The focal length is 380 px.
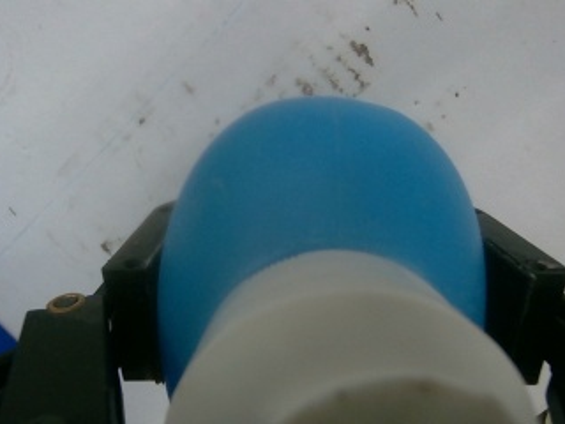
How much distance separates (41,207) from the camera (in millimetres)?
219

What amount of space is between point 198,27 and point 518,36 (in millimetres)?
170

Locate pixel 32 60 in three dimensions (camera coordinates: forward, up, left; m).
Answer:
(0.206, 0.083, 0.137)

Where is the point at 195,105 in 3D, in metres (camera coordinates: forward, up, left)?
(0.209, 0.059, 0.048)

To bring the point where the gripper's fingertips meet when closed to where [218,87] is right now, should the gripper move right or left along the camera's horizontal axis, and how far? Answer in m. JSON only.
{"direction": "left", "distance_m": 0.043}

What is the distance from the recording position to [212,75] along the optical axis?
0.679 ft

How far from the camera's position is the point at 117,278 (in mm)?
77

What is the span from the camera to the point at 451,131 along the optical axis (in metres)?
0.212

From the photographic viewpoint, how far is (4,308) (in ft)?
0.750

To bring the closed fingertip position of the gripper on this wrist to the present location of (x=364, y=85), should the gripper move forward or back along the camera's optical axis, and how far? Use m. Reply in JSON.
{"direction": "forward", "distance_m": 0.094}

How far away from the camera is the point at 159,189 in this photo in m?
0.217

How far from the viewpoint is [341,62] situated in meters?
0.206

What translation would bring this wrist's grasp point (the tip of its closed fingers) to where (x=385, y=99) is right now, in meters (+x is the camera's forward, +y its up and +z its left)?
(0.096, 0.069, -0.048)

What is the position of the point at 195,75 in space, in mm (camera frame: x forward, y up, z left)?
(207, 74, 48)

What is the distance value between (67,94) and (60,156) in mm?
34

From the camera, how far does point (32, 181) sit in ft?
0.710

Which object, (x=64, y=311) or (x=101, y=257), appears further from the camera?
(x=101, y=257)

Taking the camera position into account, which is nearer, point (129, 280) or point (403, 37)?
point (129, 280)

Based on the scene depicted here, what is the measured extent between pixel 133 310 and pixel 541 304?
8.3 cm

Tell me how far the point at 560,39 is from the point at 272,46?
15.3cm

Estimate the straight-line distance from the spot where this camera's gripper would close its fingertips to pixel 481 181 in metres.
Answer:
0.148

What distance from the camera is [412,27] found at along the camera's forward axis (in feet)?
0.666

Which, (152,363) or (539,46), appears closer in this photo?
(152,363)

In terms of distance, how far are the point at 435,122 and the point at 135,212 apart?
176mm

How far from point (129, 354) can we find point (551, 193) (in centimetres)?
23.4
